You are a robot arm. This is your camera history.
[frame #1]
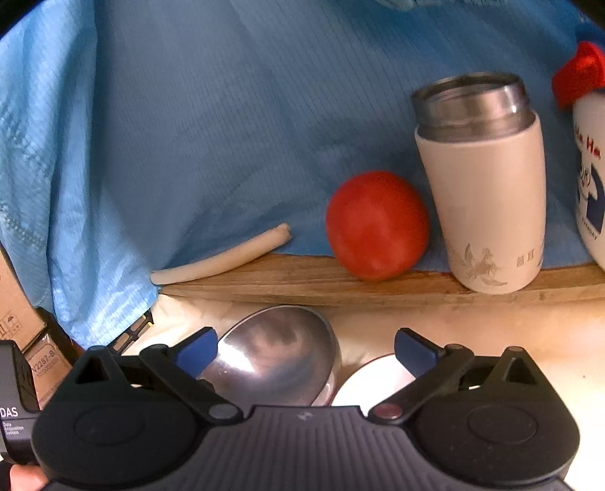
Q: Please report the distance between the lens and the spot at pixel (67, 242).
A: The depth is 24.7 cm.
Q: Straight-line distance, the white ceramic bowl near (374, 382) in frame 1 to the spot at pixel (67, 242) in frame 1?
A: Approximately 35.8 cm.
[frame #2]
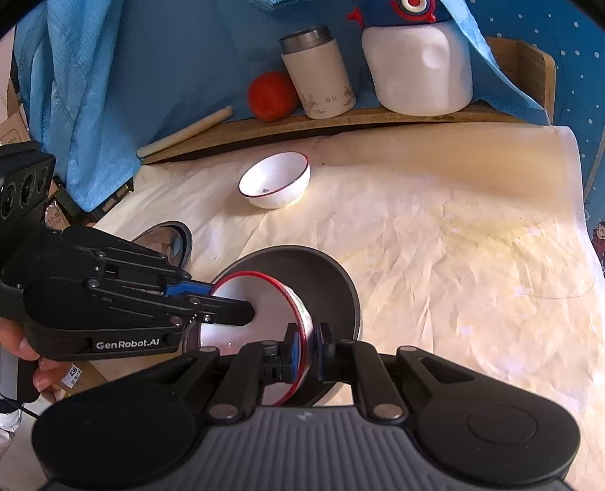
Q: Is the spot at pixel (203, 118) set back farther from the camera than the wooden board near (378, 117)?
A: Yes
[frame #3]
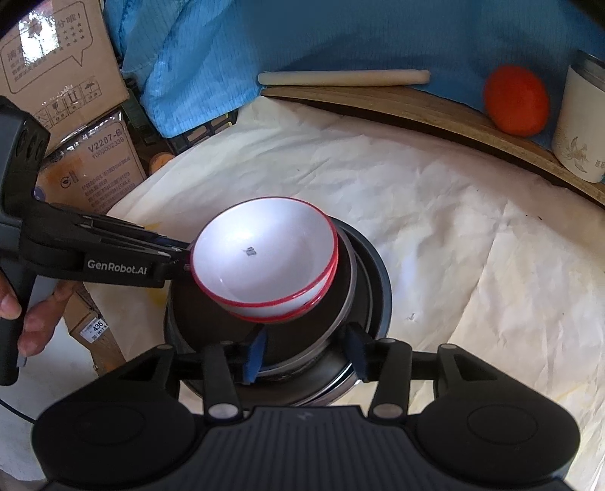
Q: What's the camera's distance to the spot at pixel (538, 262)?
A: Maybe 18.7 cm.
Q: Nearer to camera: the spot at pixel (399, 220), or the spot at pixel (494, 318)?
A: The spot at pixel (494, 318), I think.
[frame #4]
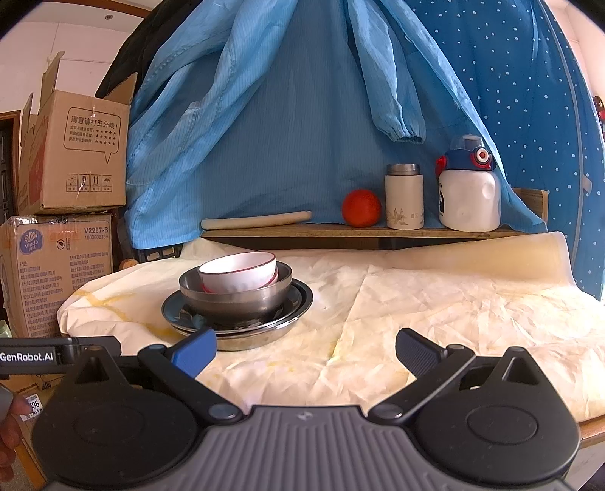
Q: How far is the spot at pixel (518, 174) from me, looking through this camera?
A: Maybe 43.2 cm.
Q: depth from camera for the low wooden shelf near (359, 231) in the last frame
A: Its depth is about 47.4 cm.
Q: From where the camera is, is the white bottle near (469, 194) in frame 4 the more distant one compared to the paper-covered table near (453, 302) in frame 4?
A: Yes
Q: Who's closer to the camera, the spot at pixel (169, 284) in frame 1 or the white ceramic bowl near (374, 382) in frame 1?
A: It's the white ceramic bowl near (374, 382) in frame 1.
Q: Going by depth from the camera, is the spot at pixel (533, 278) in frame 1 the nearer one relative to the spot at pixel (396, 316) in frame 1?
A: Yes
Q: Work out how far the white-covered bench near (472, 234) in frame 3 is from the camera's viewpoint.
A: 21.9 cm from the camera.
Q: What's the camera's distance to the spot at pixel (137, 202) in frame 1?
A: 31.3 cm or so.
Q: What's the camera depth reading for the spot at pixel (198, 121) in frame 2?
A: Maybe 42.3 cm.
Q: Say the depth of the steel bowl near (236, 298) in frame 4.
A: Roughly 25.5 cm.
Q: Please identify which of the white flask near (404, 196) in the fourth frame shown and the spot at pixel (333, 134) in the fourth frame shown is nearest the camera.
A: the white flask near (404, 196) in the fourth frame shown
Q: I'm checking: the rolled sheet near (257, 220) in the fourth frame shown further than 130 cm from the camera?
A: No
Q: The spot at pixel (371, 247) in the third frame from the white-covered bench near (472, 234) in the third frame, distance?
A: roughly 10.4 cm
